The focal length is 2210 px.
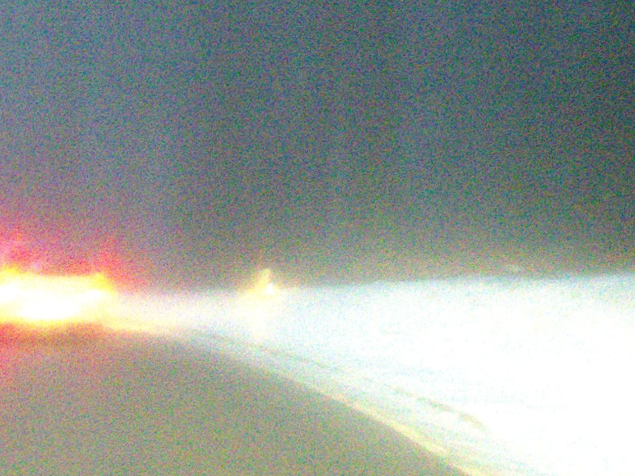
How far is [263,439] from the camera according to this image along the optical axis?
49.3 feet

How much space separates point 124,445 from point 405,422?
2.83m

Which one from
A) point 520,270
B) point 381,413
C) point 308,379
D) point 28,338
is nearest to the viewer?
point 381,413

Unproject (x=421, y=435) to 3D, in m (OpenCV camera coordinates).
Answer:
(0.77, 1.46, 16.39)

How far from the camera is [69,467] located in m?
13.8

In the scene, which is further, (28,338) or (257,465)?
(28,338)

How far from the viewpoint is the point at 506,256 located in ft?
104

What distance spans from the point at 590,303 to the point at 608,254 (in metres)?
4.80

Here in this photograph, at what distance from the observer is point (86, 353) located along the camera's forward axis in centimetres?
2911

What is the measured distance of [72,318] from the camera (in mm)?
29407

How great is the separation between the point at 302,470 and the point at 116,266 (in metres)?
16.0

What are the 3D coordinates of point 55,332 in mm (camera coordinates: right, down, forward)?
(-3475, 1245, 29345)

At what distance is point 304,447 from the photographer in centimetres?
1476

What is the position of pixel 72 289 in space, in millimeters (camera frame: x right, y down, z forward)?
(-3259, 680, 29429)

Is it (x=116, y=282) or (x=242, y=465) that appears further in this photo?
(x=116, y=282)

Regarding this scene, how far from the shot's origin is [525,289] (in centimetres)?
2670

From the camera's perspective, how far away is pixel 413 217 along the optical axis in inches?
1803

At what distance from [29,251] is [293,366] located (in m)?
6.65

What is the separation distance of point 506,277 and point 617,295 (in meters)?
8.08

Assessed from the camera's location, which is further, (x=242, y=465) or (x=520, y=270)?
(x=520, y=270)

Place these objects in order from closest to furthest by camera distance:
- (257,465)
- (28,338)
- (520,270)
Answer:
(257,465) < (28,338) < (520,270)

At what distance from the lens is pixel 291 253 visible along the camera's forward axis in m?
30.0

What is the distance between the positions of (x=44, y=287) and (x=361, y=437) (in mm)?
13673
